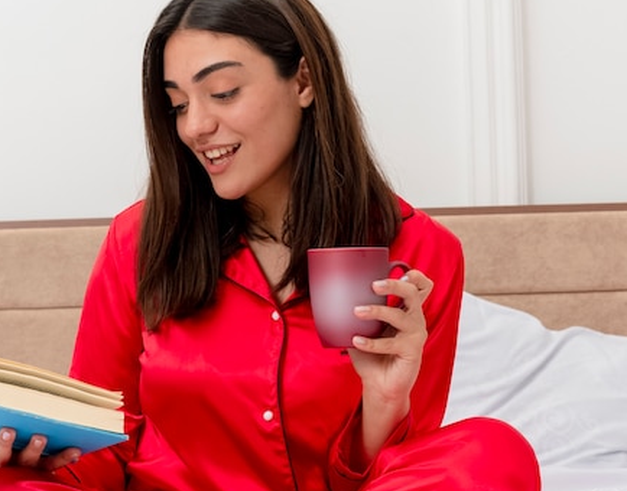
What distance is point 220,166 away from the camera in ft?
5.29

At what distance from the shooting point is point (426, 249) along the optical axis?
5.48 feet

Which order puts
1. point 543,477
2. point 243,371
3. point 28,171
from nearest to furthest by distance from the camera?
1. point 243,371
2. point 543,477
3. point 28,171

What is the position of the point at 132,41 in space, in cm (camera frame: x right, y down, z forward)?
(-43, -48, 268)

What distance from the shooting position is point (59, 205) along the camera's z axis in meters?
2.67

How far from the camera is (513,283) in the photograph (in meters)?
2.56

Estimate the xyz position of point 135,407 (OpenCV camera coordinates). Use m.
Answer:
(-0.27, 0.24, 1.69)

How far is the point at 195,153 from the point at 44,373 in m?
0.49

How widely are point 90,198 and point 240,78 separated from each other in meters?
1.16

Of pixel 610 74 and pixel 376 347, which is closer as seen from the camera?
pixel 376 347

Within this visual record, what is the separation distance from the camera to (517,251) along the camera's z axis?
8.38 ft

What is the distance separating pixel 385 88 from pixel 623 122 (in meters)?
0.57

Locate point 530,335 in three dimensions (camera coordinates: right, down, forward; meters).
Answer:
(0.45, 0.19, 2.38)

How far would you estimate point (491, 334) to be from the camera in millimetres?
2367

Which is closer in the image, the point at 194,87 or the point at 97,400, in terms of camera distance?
the point at 97,400

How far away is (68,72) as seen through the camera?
2.67 metres

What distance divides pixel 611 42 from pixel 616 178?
0.32 m

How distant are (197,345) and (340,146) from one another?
1.18ft

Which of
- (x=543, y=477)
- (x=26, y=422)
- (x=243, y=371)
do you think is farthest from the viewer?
(x=543, y=477)

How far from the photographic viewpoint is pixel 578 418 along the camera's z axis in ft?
7.37

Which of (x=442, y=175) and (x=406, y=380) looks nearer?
(x=406, y=380)

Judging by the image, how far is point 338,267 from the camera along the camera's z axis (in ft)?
4.30

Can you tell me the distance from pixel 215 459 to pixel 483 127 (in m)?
1.34
